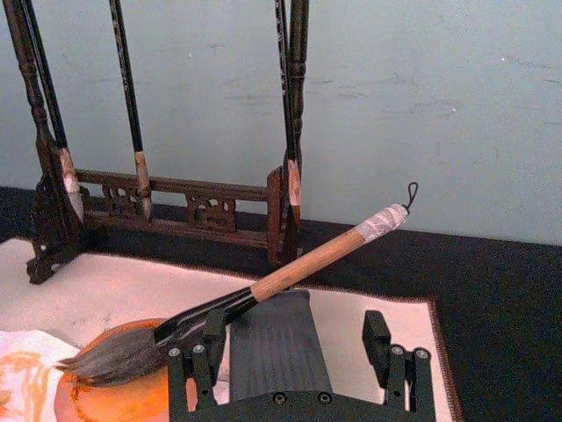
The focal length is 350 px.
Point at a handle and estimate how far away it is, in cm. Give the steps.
Location: (392, 215)
Endpoints: (253, 293), (406, 209)
Apparent span = sqrt((406 - 253)**2 + (293 - 209)**2) = 175 px
Physical span ~ 11.6 cm
Depth = focal length * physical span / apparent span = 350 * 11.6 / 175 = 23.2 cm
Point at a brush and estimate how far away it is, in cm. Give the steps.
Location: (129, 355)
Endpoints: (78, 380), (408, 213)
Apparent span = sqrt((408 - 78)**2 + (380 - 213)**2) = 370 px
Physical span ~ 24.6 cm
Depth = focal length * physical span / apparent span = 350 * 24.6 / 370 = 23.3 cm
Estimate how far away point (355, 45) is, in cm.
37.9
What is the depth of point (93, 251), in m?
0.40
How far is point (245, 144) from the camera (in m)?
0.46
